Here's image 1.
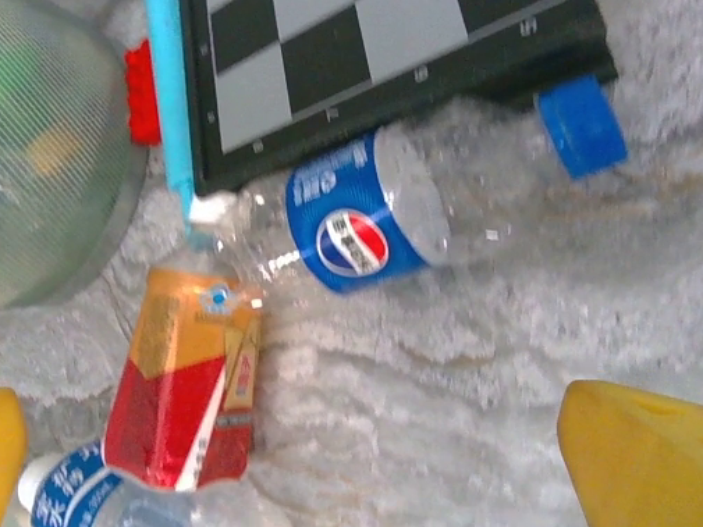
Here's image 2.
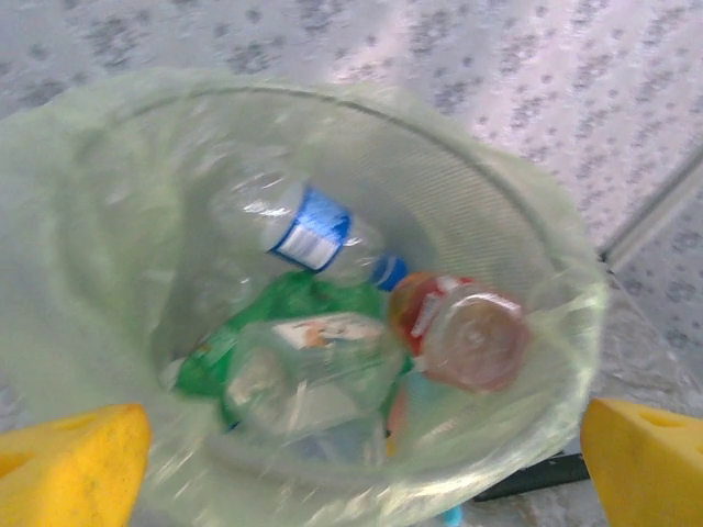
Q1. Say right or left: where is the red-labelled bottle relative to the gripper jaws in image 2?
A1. right

